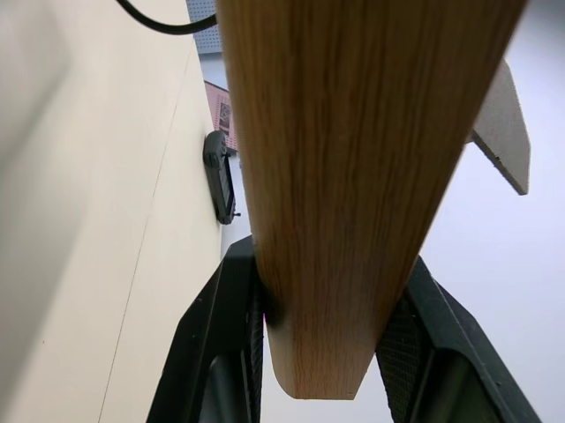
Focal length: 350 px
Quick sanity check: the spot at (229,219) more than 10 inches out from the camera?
yes
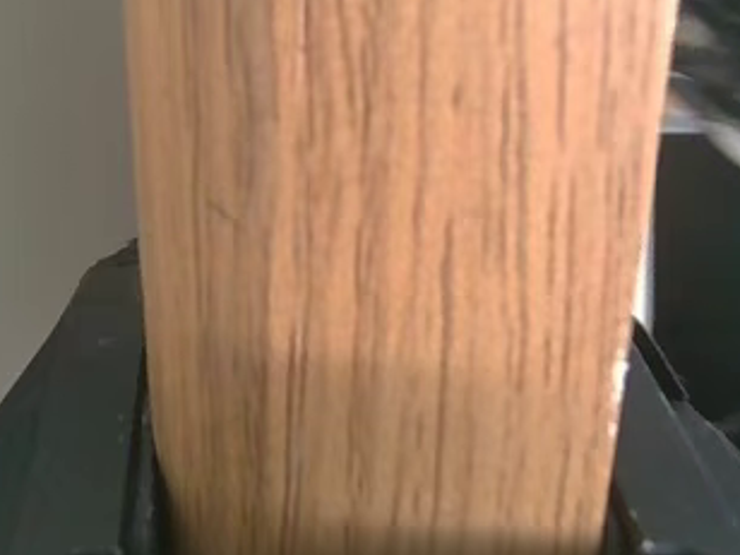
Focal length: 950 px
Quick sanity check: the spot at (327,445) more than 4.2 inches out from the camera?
no
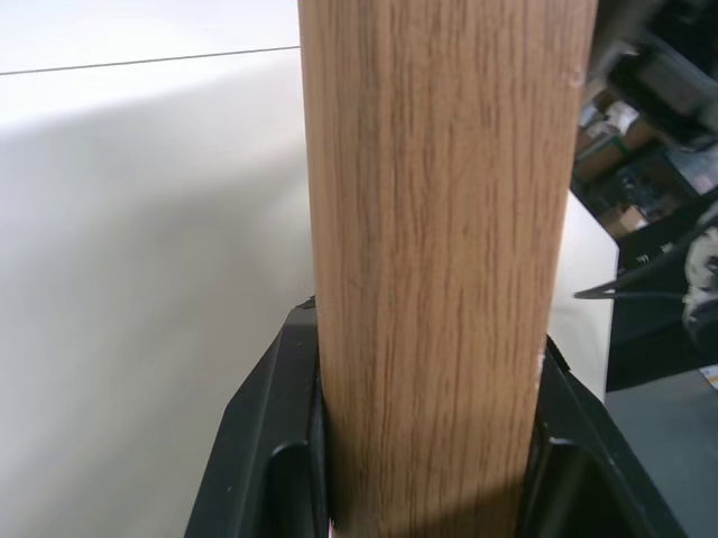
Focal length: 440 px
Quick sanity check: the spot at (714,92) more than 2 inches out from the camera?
yes
